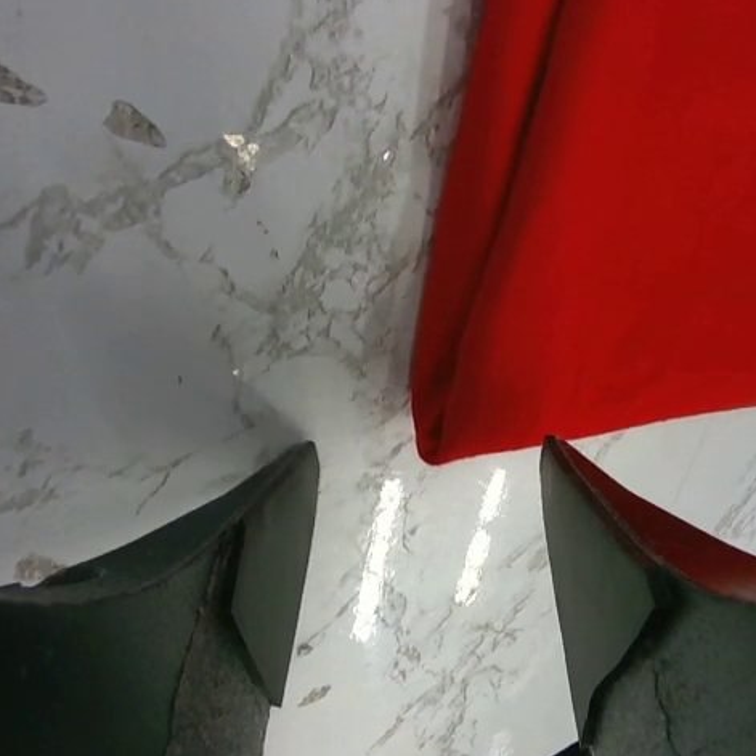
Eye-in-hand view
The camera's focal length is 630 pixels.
Q1. The gripper needs to line up with the red t-shirt located at x=448, y=440; what side-to-side move does that take? Reply in plain English.
A1. I'd say 0.2 inches right.

